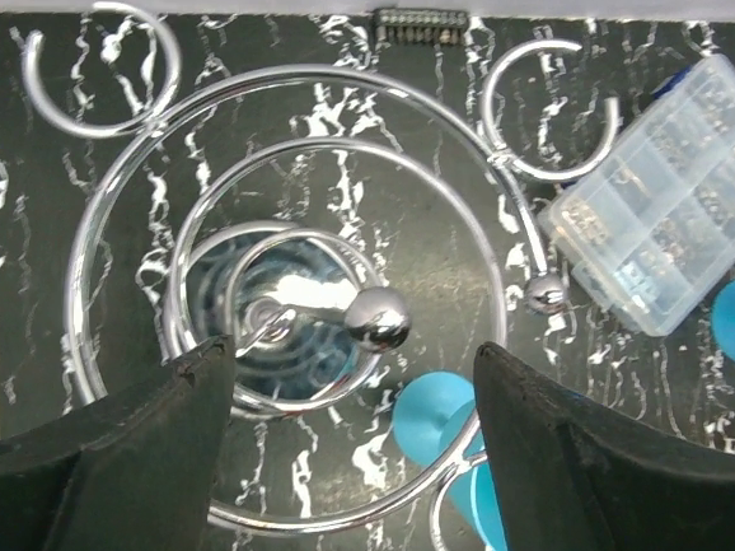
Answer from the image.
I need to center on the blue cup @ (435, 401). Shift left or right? Right.
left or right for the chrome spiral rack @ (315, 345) Left, no doubt.
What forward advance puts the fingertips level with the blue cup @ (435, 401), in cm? The blue cup @ (435, 401) is 12.3 cm ahead.
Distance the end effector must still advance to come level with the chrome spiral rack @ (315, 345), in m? Still 0.148 m.
